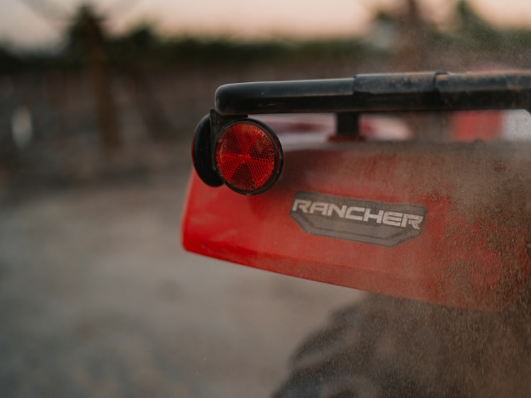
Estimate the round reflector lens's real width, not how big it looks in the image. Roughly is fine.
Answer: 6cm or so.
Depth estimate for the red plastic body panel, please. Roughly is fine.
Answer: Around 67cm.
